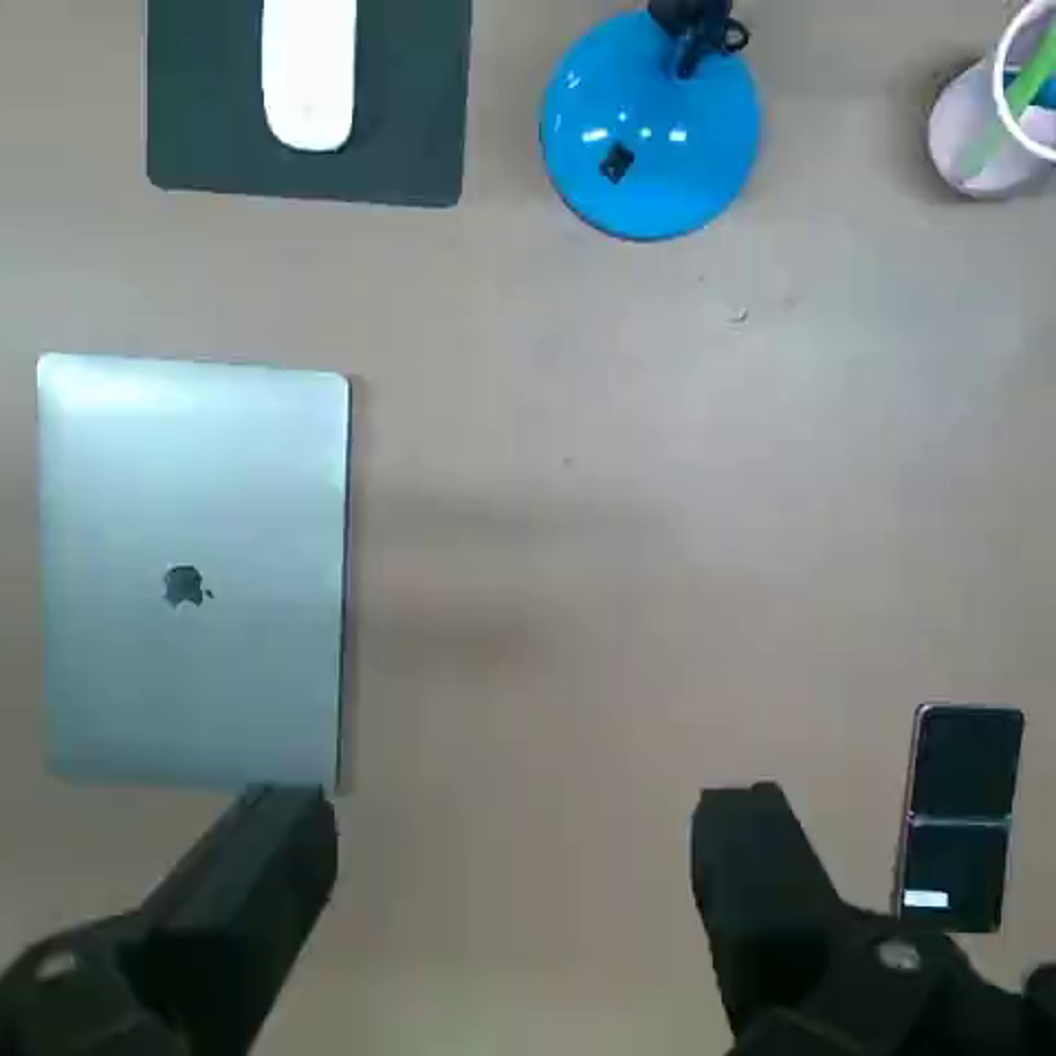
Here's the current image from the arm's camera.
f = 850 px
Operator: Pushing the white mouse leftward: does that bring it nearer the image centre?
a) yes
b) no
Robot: b
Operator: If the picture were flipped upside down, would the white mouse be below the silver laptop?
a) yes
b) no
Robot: a
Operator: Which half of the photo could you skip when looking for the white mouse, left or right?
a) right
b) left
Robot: a
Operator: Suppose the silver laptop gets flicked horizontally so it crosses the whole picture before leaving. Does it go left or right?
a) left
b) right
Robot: b
